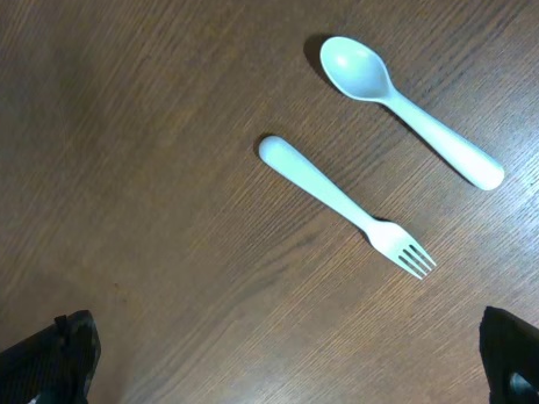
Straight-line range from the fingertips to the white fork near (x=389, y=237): 21.5 cm.
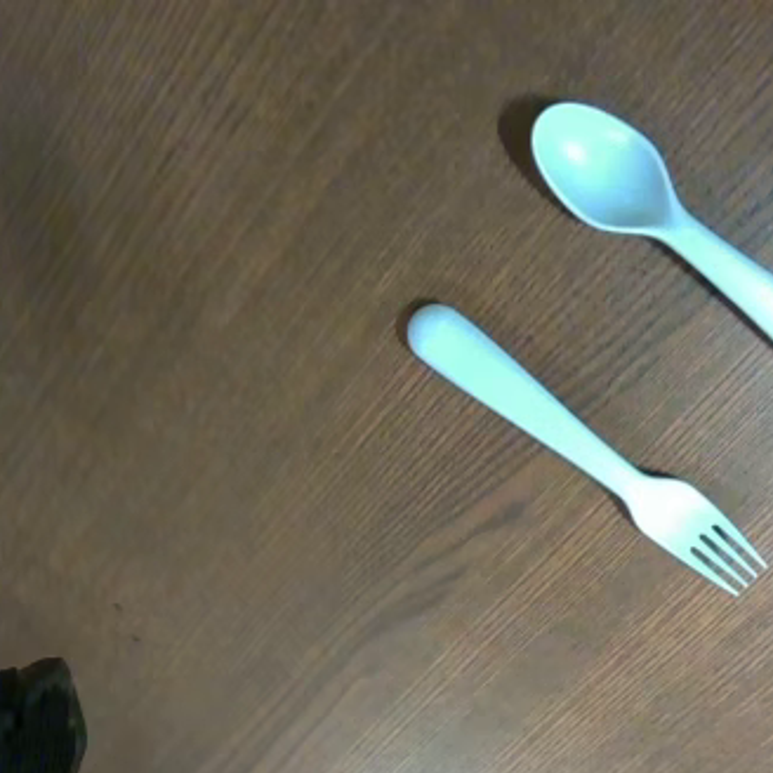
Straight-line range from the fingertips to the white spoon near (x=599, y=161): 21.0 cm.
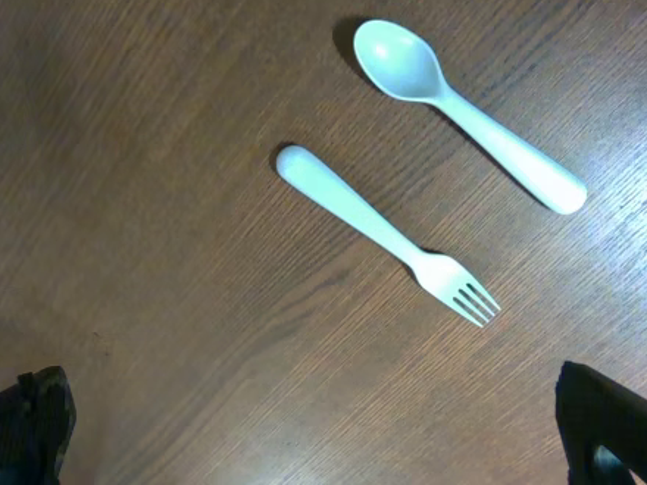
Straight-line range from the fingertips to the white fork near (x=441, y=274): 21.5 cm.
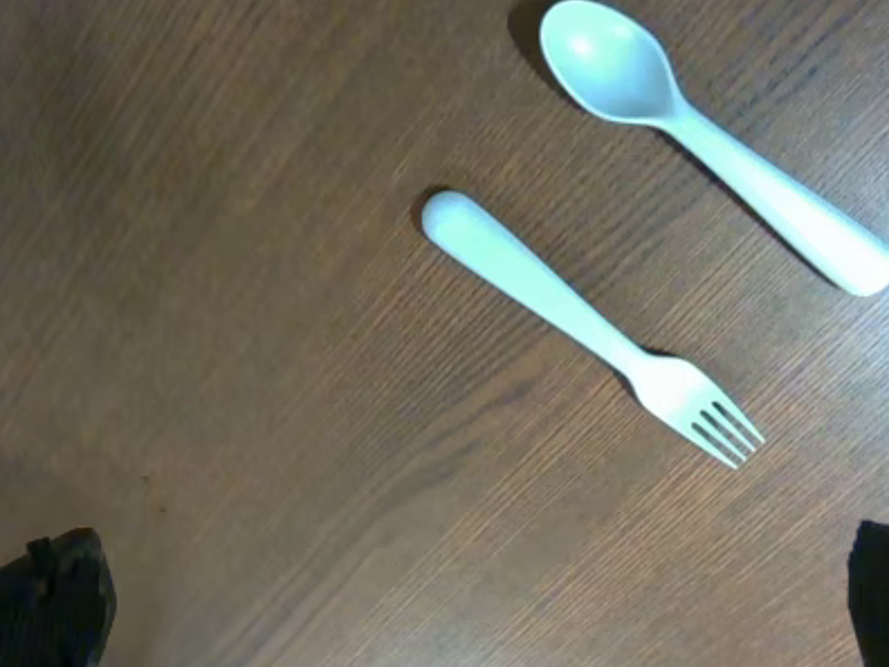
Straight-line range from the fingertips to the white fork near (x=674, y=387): 21.5 cm.
